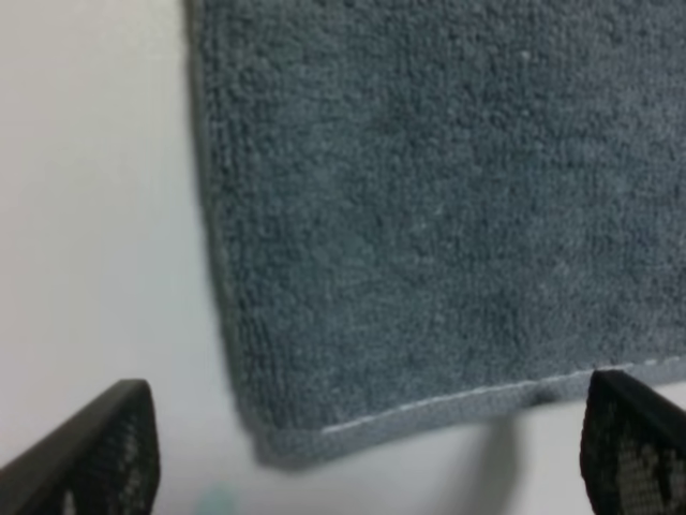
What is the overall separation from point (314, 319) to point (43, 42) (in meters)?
0.06

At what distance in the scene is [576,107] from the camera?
0.12 metres

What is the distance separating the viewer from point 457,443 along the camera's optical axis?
13.4 cm

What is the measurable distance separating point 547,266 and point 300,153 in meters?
0.05

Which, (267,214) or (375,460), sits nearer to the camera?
(267,214)

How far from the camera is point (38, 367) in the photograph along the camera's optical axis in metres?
0.11

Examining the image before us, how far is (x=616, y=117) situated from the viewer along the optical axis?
12.0 cm

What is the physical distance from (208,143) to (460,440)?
77 millimetres

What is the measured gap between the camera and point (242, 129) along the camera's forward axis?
0.344 feet

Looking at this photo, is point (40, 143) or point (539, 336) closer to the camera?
point (40, 143)

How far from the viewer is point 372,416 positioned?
0.12m

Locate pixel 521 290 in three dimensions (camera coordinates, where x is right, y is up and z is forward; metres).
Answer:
(0.033, -0.006, 0.122)

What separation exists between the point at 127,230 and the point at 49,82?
0.03 m

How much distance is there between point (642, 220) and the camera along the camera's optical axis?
126 millimetres

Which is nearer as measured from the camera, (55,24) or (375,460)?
(55,24)

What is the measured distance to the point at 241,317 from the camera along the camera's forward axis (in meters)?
0.11

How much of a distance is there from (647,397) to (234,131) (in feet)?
0.25

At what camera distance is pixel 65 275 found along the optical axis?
0.11m

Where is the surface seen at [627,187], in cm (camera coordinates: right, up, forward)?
(5.3, 1.3, 12.3)

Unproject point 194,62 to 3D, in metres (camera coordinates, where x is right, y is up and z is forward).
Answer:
(-0.024, 0.032, 0.107)

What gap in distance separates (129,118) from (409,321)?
0.06 meters
